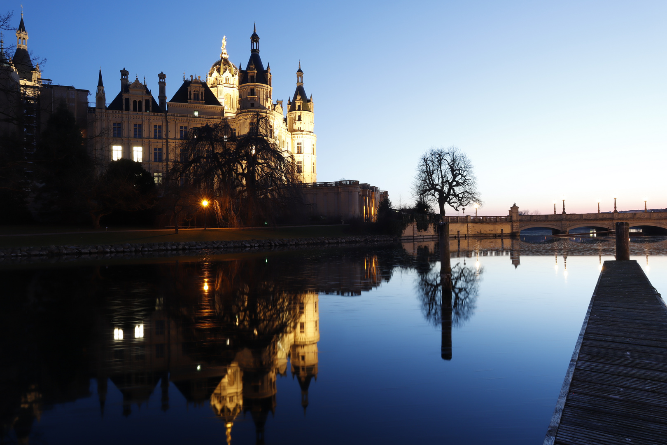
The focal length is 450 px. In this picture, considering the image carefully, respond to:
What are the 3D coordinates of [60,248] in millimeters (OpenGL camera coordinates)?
(-18091, -1704, -29609)

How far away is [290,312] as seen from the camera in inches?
399

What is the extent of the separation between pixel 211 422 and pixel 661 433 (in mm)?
4046

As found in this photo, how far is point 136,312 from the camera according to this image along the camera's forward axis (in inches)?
396

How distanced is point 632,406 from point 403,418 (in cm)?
214

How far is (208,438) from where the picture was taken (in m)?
4.22

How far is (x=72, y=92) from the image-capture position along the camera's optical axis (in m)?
59.7

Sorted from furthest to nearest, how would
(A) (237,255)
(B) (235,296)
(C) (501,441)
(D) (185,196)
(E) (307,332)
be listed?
(D) (185,196) → (A) (237,255) → (B) (235,296) → (E) (307,332) → (C) (501,441)

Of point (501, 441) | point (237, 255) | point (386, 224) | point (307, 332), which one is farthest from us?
point (386, 224)

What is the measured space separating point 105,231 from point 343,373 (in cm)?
3595

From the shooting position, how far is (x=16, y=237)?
31.6 metres

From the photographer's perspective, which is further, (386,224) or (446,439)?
(386,224)

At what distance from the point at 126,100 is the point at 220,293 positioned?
193ft

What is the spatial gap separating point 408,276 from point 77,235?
2825 cm

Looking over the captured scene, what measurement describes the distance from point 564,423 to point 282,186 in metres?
33.3

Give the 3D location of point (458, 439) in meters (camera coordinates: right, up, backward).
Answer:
(1.17, -2.03, -4.19)

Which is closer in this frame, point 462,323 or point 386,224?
point 462,323

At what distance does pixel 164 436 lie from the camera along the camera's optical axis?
4.23m

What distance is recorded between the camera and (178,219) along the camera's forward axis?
42.7 m

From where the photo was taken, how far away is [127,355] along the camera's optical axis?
684 centimetres

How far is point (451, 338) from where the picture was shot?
8016mm

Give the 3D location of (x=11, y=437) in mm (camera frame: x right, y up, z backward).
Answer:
(-3009, -2005, -4176)
